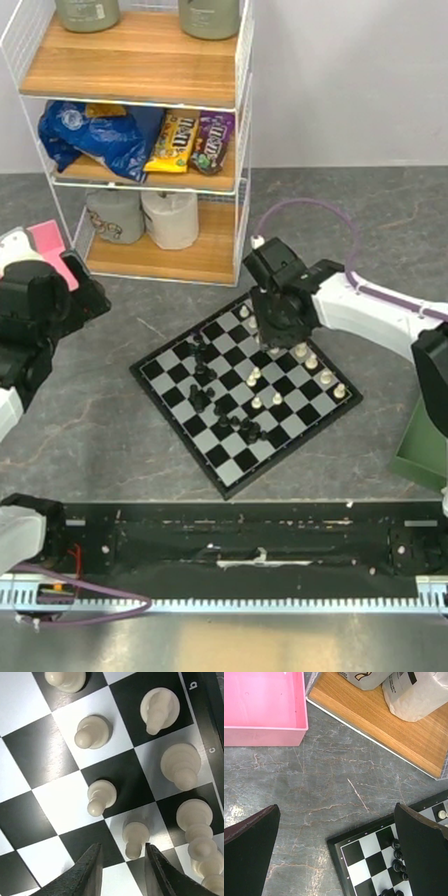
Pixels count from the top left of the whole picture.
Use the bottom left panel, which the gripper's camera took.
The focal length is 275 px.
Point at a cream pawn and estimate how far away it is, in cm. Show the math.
Pixel: (136, 838)
Endpoints: (133, 821), (139, 857)
Size in the image = √((139 - 133)² + (857 - 821)²) = 36 px
Actual size ≈ 2.2 cm
Depth = focal length · actual size / size in the image = 275 · 2.2 / 36 = 16.8 cm
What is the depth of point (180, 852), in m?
0.165
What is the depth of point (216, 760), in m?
0.138
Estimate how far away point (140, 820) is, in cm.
15.8
